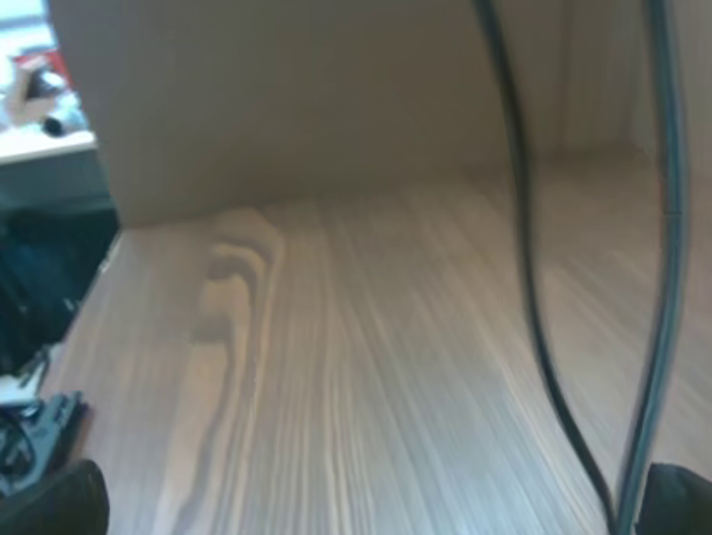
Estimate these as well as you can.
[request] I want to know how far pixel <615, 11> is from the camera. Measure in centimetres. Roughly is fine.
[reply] Maybe 79cm.
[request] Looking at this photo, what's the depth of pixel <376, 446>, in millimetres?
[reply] It's roughly 418mm from the lens.
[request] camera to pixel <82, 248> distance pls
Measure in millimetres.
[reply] It's roughly 2004mm from the lens.
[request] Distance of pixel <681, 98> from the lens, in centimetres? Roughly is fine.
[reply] The camera is 74cm from pixel <681, 98>.
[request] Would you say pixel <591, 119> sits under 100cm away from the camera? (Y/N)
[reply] Y
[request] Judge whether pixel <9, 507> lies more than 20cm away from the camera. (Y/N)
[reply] N
